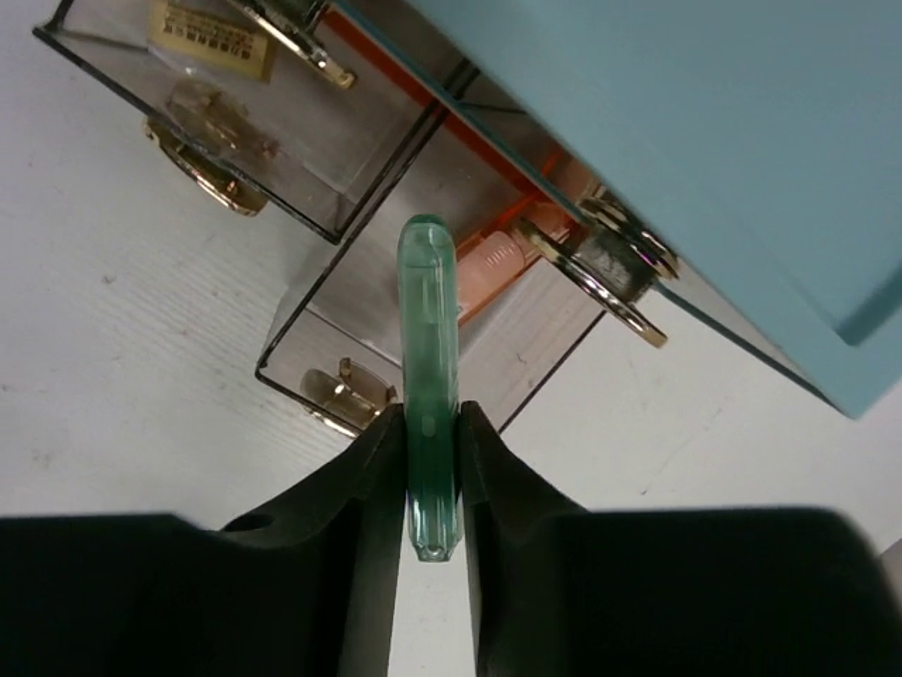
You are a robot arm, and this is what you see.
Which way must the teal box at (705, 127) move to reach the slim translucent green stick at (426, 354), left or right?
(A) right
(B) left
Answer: B
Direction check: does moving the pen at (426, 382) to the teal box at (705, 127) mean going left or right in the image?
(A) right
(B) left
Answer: A
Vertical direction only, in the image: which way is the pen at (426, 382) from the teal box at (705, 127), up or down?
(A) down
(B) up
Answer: A
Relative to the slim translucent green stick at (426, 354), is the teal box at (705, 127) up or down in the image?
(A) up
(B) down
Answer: A
